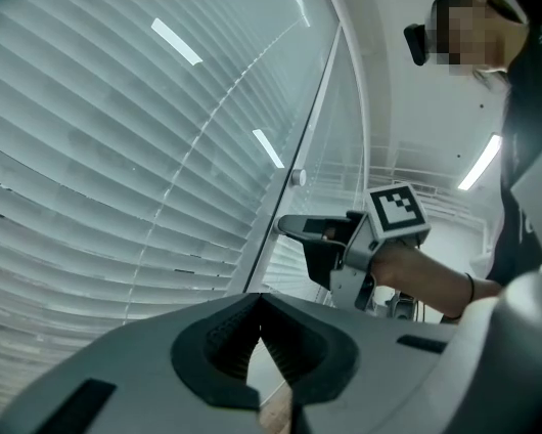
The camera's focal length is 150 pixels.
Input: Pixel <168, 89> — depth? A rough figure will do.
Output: 4 inches
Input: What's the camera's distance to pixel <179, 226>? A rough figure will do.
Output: 6 inches
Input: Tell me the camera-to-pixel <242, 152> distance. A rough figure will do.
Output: 8 inches
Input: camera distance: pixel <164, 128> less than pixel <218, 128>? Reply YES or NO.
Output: YES
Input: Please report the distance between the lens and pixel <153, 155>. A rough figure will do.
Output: 5 inches
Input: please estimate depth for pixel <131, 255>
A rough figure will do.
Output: 5 inches
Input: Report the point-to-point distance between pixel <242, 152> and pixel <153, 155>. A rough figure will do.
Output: 5 inches
